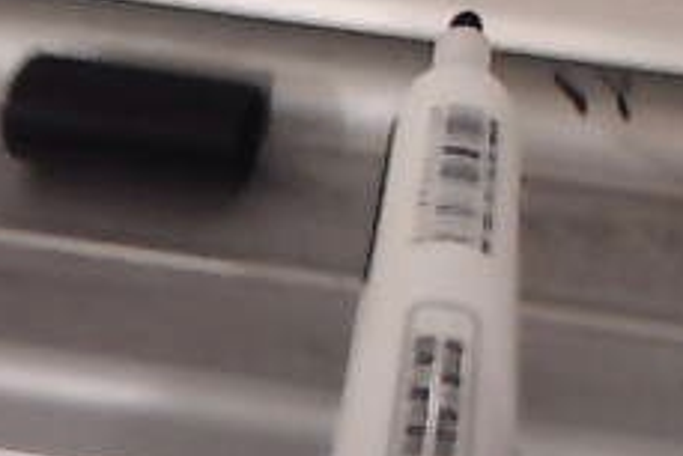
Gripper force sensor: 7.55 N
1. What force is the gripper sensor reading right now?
7.55 N
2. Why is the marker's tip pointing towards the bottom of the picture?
It isn't; the marker's tip points towards the top of the picture.
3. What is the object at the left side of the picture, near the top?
A black marker cap
4. Could you tell me whether the short black cap at column 135, row 117 would fit into a gap 0.035 m wide? Answer yes or no.
Yes.
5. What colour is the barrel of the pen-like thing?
White
